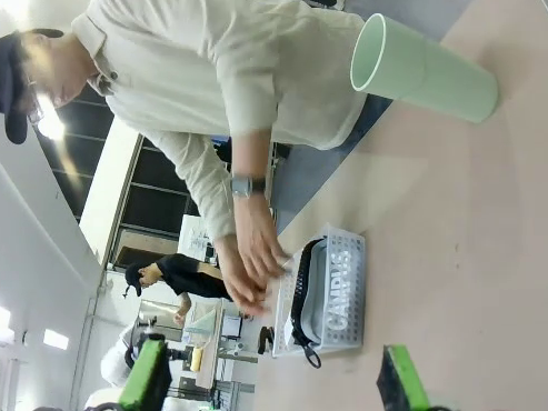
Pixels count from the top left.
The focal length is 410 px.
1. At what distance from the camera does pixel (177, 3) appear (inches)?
24.0
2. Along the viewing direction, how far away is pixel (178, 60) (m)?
0.713
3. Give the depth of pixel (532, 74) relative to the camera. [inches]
12.5
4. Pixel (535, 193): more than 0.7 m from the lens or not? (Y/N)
N
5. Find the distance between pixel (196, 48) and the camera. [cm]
65.7
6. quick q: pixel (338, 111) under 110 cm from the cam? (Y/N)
Y
